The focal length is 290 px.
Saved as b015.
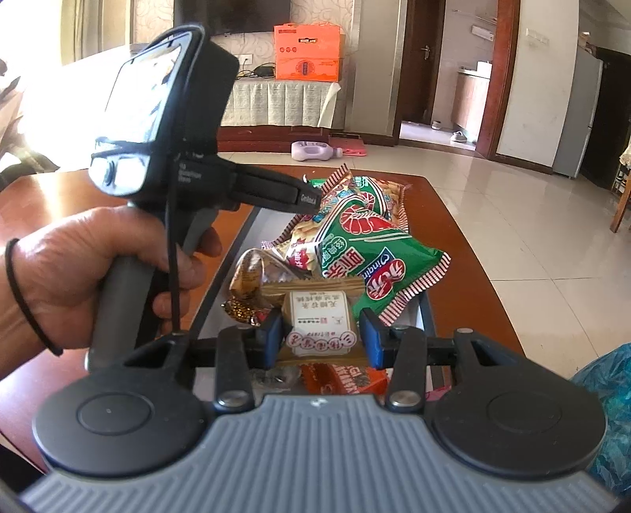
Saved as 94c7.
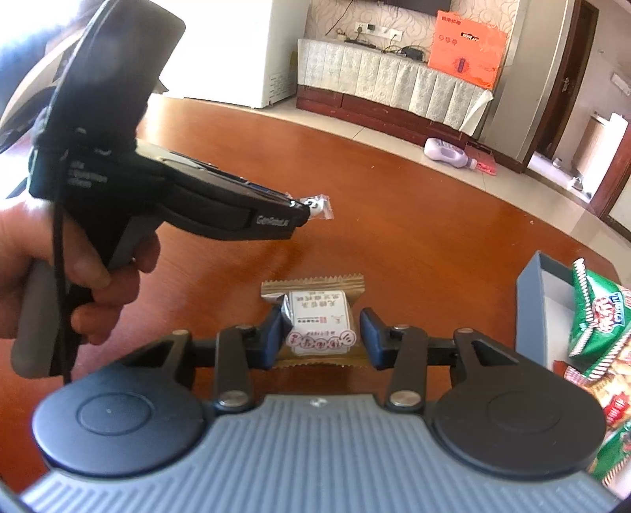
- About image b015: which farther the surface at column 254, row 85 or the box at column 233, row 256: the surface at column 254, row 85
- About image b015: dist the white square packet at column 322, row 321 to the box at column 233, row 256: 17.3 centimetres
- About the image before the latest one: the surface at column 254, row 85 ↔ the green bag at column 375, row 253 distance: 181.1 centimetres
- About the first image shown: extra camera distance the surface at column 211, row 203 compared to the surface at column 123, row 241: 3.1 centimetres
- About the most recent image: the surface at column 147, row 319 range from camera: 17.7 centimetres
